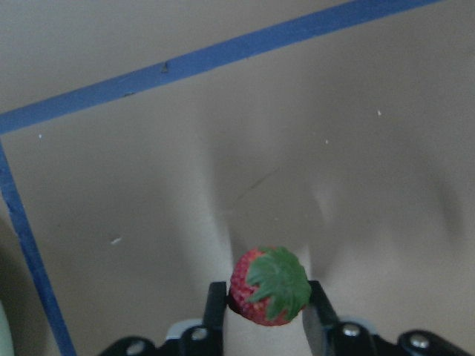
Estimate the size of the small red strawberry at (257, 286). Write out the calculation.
Real size ~ 3.2 cm
Endpoints: (230, 286), (309, 286)
Size in the image = 309 - 230 = 79 px
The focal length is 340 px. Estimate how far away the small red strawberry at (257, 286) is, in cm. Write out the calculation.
Distance = focal length * real size / size in the image = 340 * 3.2 / 79 = 13.8 cm
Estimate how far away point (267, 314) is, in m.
0.132
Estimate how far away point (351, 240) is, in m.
0.163
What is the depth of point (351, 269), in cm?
16.5
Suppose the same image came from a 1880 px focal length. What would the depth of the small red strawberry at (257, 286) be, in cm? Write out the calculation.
Distance = focal length * real size / size in the image = 1880 * 3.2 / 79 = 76.2 cm
